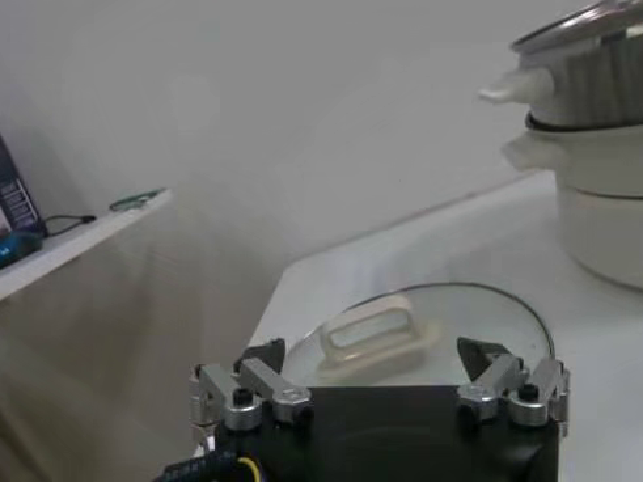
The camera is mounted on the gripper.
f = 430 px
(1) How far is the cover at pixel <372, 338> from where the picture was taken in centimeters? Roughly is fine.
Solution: About 38 cm
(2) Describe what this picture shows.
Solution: A black two-fingered gripper is in front of a glass lid with a cream handle on a white surface, with stacked pots to the right and a white shelf holding a few items to the left.
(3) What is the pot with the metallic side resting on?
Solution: A white pot
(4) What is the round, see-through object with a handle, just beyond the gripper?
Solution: A glass pot lid
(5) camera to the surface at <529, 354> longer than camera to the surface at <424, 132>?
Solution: No
